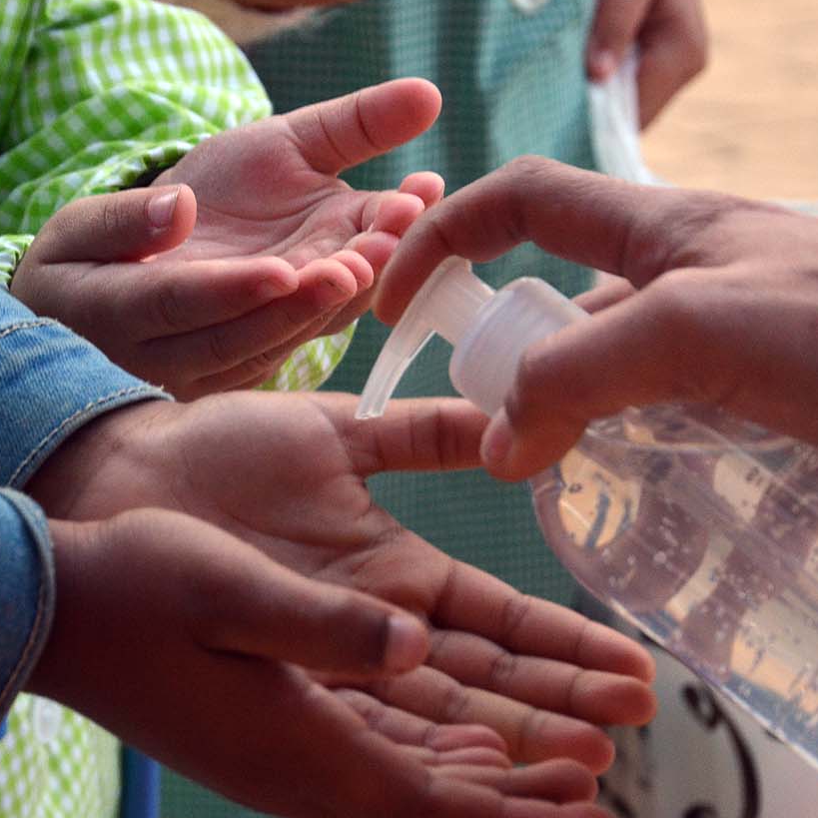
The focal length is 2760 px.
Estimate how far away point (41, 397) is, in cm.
54.7
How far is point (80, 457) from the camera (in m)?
0.548
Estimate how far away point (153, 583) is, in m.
0.495
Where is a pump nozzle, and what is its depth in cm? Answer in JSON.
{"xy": [418, 327], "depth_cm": 55.3}
